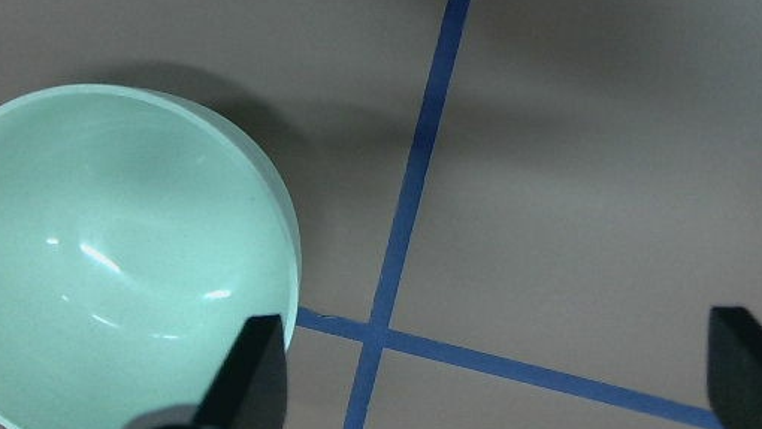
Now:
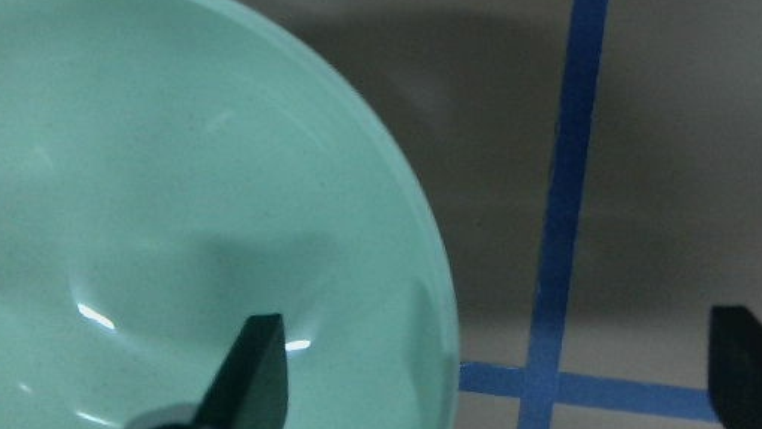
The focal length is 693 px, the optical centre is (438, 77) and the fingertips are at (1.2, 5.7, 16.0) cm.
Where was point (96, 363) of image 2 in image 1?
[103, 288]
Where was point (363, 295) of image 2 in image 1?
[256, 276]
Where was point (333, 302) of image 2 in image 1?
[245, 273]
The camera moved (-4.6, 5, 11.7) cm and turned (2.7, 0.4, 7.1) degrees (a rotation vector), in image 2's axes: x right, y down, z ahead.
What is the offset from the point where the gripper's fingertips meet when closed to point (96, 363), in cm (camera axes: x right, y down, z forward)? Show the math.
Match in image 1: (103, 288)
Lens distortion: small, but the point shifts too little to triangulate reliably
Depth ≈ 19.1 cm
Right of the camera = (x - centre x) * depth / focal length = (96 - 438) * 19.1 / 693 = -9.4 cm
Down from the camera = (y - centre y) * depth / focal length = (363 - 77) * 19.1 / 693 = 7.9 cm
From the fingertips = (right, down, depth) - fingertips = (-9.4, 7.9, 19.1) - (1.2, 5.7, 16.0) = (-10.6, 2.2, 3.1) cm
Would the fingertips close on that exact spot? no
